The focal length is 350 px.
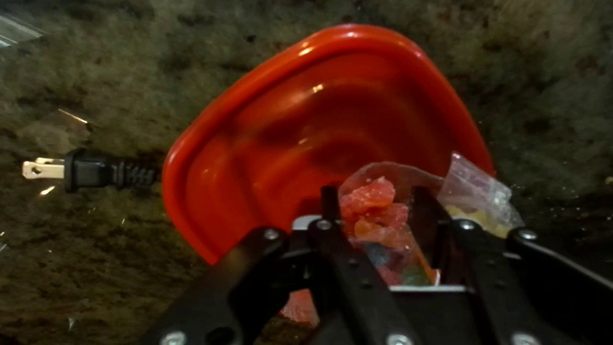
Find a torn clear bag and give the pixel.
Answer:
[472, 185]

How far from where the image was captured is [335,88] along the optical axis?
0.515ft

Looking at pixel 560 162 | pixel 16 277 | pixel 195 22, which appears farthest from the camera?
pixel 16 277

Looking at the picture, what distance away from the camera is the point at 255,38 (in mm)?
155

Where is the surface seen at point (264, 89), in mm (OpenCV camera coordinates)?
(-19, -37, 154)

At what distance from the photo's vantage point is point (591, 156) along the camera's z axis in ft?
0.60

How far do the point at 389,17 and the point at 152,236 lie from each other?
6.93 inches

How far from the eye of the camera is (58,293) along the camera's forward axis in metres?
0.23

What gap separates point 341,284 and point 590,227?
19.7 centimetres

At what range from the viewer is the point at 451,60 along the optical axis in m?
0.16

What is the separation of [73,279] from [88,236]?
0.04 metres

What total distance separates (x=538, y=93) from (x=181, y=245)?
209mm

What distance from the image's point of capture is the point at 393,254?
19.5cm

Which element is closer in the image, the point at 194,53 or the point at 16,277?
the point at 194,53

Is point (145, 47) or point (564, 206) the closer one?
point (145, 47)

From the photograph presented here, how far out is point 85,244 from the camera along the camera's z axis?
0.700 feet

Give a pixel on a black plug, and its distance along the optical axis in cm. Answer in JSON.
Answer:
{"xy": [91, 170], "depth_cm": 16.4}

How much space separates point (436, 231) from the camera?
135 mm

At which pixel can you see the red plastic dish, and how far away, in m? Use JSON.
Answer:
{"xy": [268, 120], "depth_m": 0.164}

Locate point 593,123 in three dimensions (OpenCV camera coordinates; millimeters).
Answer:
(141, -25, 175)
